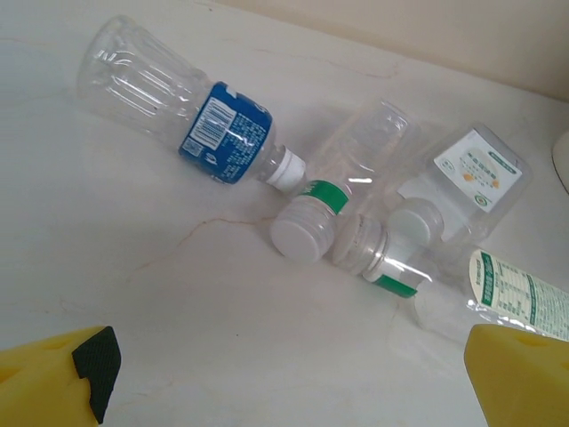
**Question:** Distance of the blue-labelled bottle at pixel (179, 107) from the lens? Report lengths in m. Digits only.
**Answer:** 0.22

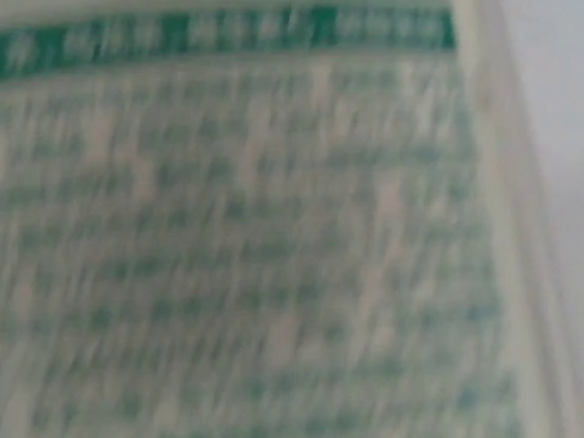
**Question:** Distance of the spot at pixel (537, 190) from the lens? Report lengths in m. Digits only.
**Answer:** 0.11

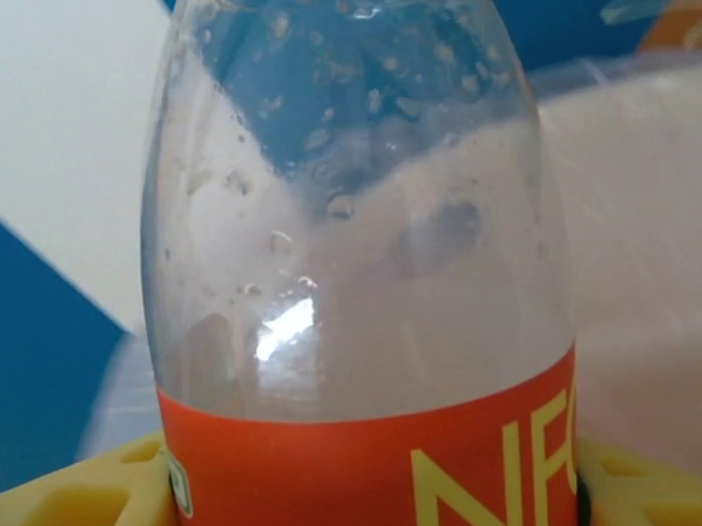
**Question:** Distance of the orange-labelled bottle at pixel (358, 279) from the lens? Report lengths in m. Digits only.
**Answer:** 0.06

